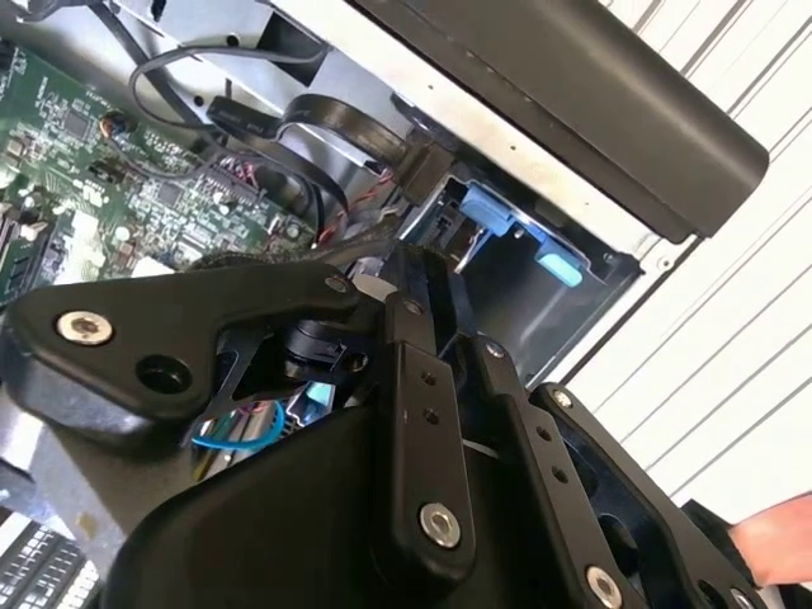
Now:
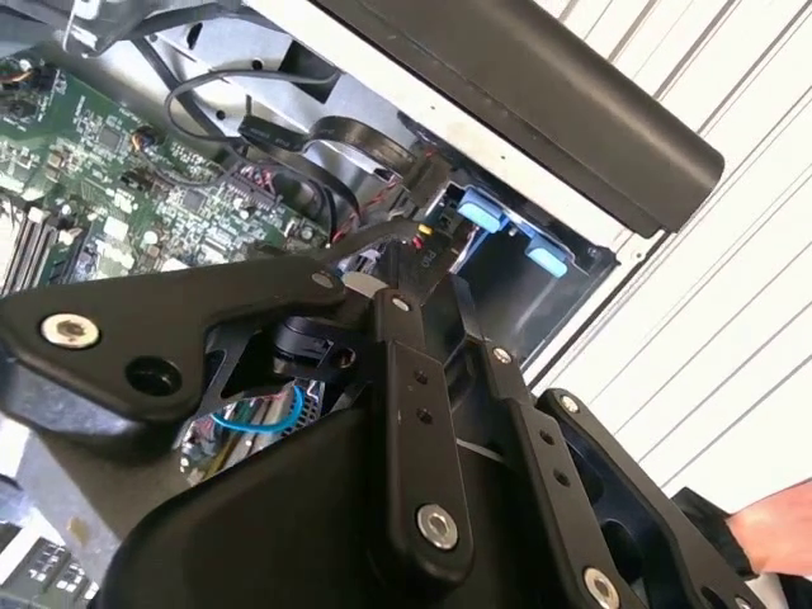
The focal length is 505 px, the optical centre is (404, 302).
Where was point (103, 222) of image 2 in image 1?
[71, 216]
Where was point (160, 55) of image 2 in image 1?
[131, 32]
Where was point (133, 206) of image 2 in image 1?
[104, 199]
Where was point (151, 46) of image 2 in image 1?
[118, 20]
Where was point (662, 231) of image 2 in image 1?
[695, 236]
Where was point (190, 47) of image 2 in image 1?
[156, 19]
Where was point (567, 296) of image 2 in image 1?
[581, 307]
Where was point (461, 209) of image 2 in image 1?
[463, 209]
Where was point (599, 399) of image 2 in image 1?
[604, 406]
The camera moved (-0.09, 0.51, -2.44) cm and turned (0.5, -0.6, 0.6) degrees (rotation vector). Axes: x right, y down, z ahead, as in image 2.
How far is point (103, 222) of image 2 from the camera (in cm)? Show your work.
Match in image 1: (71, 216)
Lens distortion: small
Corrected for the turn = (71, 216) rotated by (-0.5, 0.6, -0.6) degrees = (78, 225)
Parallax in x = 78 − 103 = -25 px
Pixels from centre = 78 − 404 = -326 px
Depth = (focal length × move right − pixels from centre × move ahead) ÷ parallax = (505 × (-0.09) − (-326) × (-2.44)) ÷ (-25) = (-45.45 − 795.44) ÷ (-25) = -840.89 ÷ (-25) = 33.6 cm
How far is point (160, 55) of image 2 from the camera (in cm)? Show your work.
Match in image 1: (131, 32)
Lens distortion: small
Corrected for the turn = (131, 32) rotated by (-0.5, 0.6, -0.6) degrees = (136, 42)
Parallax in x = 136 − 160 = -24 px
Pixels from centre = 136 − 404 = -268 px
Depth = (focal length × move right − pixels from centre × move ahead) ÷ parallax = (505 × (-0.09) − (-268) × (-2.44)) ÷ (-24) = (-45.45 − 653.92) ÷ (-24) = -699.37 ÷ (-24) = 29.1 cm
